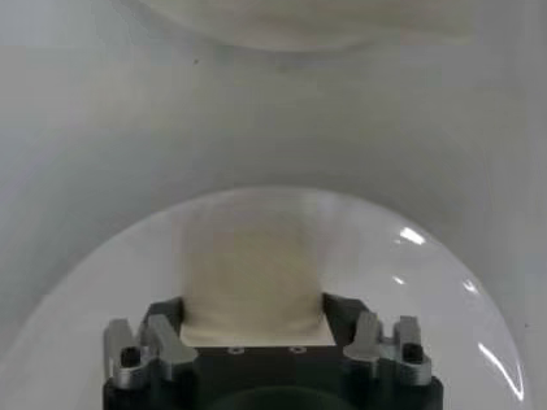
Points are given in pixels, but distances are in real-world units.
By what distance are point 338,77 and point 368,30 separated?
3.6cm

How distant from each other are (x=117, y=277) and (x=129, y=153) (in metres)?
0.070

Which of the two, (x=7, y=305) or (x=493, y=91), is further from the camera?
(x=493, y=91)

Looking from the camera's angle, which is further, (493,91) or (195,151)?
(493,91)

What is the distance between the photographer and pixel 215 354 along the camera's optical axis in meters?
0.158

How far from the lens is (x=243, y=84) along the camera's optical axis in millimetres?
254

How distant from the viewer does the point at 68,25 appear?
9.09 inches

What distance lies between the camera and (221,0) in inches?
9.80

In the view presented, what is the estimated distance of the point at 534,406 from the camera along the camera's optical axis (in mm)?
300

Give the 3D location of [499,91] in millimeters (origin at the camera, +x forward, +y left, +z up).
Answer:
(294, -148, 75)

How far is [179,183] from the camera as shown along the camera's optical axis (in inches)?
9.65

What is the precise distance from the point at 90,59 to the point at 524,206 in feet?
0.952

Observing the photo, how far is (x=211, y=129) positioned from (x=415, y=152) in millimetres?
130

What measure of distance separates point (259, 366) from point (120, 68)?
0.180 meters

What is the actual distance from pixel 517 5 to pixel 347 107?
0.139m

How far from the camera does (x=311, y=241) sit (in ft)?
0.791

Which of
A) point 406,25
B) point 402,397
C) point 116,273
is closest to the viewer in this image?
point 402,397

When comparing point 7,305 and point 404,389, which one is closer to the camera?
point 404,389

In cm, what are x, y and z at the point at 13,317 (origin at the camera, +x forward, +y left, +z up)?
(22.4, 14.4, -6.2)

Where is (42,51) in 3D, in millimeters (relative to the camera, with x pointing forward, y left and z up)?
(228, 129, 86)

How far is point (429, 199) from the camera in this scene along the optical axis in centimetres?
28.2

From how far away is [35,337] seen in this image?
21.1cm

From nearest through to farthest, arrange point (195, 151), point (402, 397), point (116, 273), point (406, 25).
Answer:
point (402, 397), point (116, 273), point (195, 151), point (406, 25)
